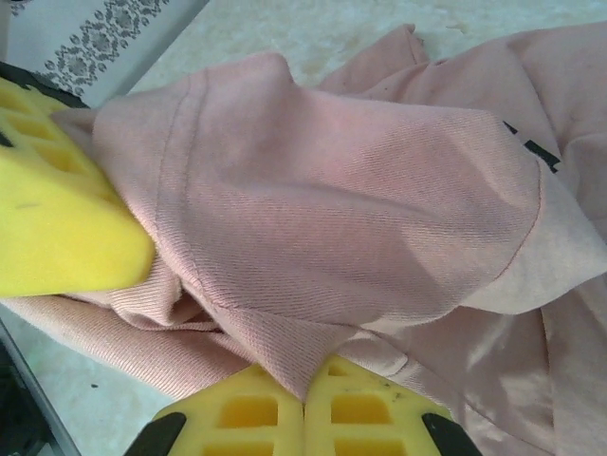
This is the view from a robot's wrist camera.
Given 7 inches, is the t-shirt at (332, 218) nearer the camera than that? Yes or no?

yes

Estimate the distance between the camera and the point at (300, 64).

19.9 inches

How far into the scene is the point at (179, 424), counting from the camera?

2.4 inches

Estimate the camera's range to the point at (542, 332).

9.3 inches

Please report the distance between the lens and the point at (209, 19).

26.7 inches

